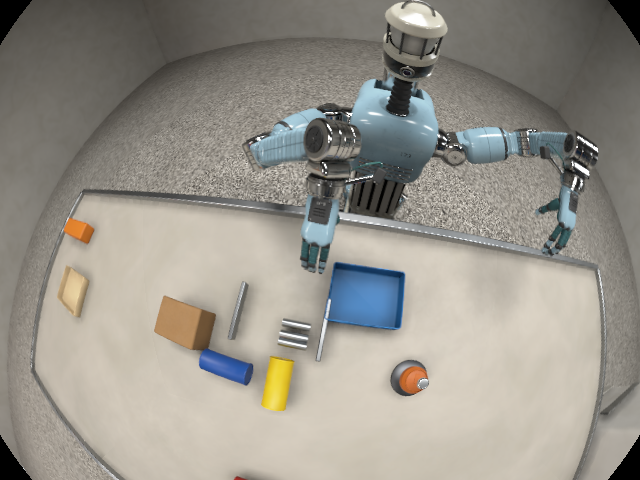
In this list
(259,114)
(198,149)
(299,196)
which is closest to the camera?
(299,196)

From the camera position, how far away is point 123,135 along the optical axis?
254.5cm

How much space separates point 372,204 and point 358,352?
25.51 inches

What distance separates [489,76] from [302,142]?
627.5 centimetres

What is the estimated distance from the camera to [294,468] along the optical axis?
1.222ft

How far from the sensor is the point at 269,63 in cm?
309.6

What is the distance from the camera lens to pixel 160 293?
59.2cm

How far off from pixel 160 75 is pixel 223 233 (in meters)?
6.699

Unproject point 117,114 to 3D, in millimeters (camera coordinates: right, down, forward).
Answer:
(-4653, -2884, 3106)

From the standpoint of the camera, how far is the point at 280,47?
3574 mm

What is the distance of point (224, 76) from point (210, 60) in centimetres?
171.1

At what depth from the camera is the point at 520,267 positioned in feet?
1.913

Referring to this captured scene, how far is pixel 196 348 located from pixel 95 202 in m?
1.109

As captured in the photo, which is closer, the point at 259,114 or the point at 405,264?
the point at 405,264

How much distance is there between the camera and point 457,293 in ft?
1.859

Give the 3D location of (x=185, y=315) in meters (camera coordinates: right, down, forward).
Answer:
(-0.339, 0.190, 0.478)

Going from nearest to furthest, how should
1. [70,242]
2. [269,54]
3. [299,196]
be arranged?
[70,242] < [299,196] < [269,54]

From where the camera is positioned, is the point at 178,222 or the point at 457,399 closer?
the point at 457,399

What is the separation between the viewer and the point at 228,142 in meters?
2.087

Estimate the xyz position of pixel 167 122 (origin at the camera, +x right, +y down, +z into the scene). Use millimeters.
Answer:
(-2233, -1721, 2465)

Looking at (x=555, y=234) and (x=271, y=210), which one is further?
(x=271, y=210)

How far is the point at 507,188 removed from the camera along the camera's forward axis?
175.2 cm

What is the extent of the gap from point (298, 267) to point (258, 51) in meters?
5.227
